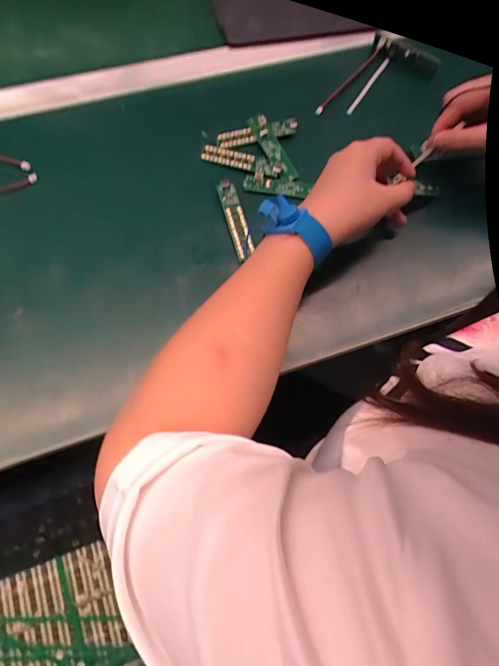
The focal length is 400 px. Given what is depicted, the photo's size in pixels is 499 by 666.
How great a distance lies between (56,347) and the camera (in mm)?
414

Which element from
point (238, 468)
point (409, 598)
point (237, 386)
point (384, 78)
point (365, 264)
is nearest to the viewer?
point (409, 598)

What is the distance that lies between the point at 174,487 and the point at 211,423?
0.259 ft

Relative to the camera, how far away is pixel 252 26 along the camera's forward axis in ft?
1.628

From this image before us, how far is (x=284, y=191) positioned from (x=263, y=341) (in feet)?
0.601

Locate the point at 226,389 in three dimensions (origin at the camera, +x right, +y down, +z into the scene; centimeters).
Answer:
(-1.5, 3.8, 26.8)

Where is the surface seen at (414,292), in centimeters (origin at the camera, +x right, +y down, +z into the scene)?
(15.4, -3.8, 36.9)

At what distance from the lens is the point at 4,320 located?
13.78 inches

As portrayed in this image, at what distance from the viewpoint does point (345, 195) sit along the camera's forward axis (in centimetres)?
30.9

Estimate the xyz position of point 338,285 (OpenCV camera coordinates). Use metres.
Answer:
(0.081, -0.044, 0.361)

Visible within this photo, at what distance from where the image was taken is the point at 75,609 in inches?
17.62

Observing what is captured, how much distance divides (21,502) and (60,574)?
0.318ft

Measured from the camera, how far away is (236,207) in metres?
0.372

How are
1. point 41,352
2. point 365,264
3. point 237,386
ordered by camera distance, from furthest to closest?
point 41,352 → point 365,264 → point 237,386

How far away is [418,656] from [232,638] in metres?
0.055

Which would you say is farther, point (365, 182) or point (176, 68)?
point (176, 68)

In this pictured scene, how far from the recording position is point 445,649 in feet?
0.261

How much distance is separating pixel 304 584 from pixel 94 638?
459 millimetres

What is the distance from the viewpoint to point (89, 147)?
16.66 inches

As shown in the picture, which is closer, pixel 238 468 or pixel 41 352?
pixel 238 468

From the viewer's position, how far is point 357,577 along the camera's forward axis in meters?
0.102

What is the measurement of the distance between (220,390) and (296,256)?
0.113 m

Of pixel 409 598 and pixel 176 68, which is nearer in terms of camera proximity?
pixel 409 598
